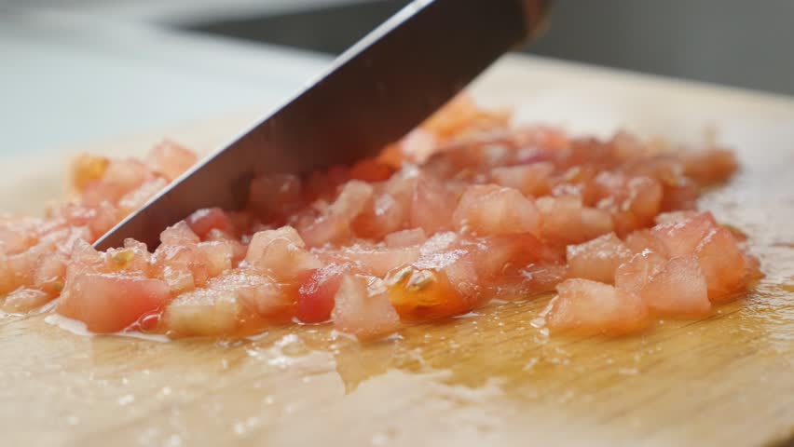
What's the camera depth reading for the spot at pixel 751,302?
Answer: 17.9 cm
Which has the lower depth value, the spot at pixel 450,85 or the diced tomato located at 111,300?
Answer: the diced tomato located at 111,300
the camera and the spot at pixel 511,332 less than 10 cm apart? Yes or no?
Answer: no
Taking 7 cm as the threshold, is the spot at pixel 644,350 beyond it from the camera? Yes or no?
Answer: yes
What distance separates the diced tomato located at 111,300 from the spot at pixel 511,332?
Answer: 5.3 cm
